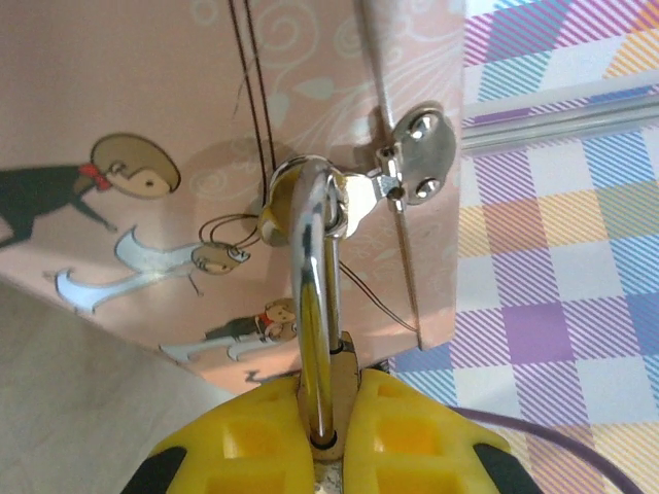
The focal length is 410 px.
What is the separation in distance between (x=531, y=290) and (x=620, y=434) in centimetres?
22.4

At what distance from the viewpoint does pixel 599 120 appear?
2.163 feet

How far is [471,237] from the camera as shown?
679 mm

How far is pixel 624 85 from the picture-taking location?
0.616 metres

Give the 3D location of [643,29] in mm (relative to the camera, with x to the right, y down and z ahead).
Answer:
(408, -280, 512)

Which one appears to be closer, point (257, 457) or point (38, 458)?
point (257, 457)

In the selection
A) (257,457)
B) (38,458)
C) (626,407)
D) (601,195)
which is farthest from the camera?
(601,195)

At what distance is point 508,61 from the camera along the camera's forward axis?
55.2 cm

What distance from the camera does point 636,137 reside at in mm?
655

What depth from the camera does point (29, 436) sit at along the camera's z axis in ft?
0.409

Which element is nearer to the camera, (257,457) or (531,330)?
(257,457)

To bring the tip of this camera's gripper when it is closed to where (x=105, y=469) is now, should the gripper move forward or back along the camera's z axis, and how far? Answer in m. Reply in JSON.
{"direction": "forward", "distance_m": 0.059}

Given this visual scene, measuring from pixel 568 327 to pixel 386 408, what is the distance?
649 mm

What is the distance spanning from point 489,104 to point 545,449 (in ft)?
1.725

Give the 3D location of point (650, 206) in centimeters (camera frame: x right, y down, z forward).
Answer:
(51.0, -6.6, 62.4)

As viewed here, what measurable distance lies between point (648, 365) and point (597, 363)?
0.208 feet

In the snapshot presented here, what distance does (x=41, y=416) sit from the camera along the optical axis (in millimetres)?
129

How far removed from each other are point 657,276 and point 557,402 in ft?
0.794

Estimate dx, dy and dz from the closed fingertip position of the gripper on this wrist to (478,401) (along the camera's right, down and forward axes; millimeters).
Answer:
(234, 198, 516)

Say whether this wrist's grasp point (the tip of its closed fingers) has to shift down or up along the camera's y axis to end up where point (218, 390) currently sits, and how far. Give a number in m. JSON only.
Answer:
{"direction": "down", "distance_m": 0.050}

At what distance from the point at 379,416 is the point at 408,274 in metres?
0.044

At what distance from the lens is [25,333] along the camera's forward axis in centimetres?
12.7

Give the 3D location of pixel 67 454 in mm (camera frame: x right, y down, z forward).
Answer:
(-87, 70, 136)

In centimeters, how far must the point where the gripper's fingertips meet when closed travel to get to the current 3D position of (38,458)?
10.2

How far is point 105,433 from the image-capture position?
0.503 ft

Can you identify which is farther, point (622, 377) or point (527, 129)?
point (527, 129)

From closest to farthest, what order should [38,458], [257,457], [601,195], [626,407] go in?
[257,457]
[38,458]
[626,407]
[601,195]
